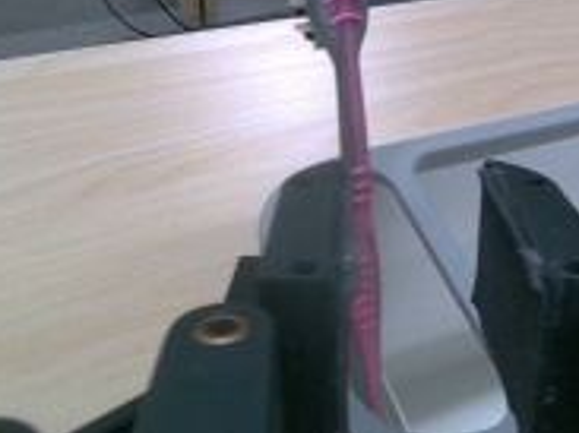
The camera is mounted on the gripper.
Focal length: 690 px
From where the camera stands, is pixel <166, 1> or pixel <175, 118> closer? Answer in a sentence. Pixel <175, 118> is closer to the camera.
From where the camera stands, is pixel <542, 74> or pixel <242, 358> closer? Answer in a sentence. Pixel <242, 358> is closer to the camera.
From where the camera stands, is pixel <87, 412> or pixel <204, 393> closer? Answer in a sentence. Pixel <204, 393> is closer to the camera.
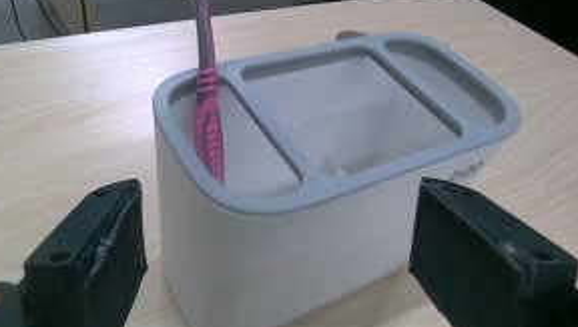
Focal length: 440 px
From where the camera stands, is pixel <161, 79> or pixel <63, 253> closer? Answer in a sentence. Pixel <63, 253> is closer to the camera.
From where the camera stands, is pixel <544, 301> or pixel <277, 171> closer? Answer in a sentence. Pixel <544, 301> is closer to the camera.
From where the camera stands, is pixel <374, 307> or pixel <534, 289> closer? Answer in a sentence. Pixel <534, 289> is closer to the camera.
